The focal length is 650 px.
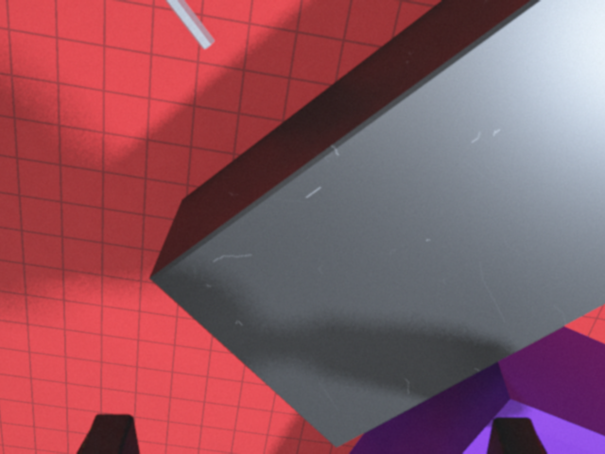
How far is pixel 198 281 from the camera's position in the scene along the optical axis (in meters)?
0.141

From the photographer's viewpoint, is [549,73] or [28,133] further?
[28,133]

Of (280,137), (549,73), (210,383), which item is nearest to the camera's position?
(549,73)

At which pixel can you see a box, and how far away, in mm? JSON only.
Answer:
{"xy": [444, 207], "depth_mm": 130}

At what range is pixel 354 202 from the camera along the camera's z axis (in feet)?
0.427

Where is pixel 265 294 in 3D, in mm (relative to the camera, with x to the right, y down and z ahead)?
(-8, 15, 142)

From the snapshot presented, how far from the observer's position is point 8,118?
0.542 ft

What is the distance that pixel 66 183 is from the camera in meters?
0.174

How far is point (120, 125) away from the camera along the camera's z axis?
16.5 centimetres

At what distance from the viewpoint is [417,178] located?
0.127 m

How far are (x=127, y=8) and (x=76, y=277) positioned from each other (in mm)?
80

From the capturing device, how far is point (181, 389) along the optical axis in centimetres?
21.0

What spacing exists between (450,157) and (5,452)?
0.626 ft

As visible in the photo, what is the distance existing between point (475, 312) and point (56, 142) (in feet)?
0.368

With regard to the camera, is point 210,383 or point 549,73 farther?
point 210,383

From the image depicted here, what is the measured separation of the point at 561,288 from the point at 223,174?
0.275 feet

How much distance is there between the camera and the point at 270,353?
0.151m

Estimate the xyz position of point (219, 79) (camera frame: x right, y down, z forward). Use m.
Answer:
(-0.020, -0.036, 0.158)
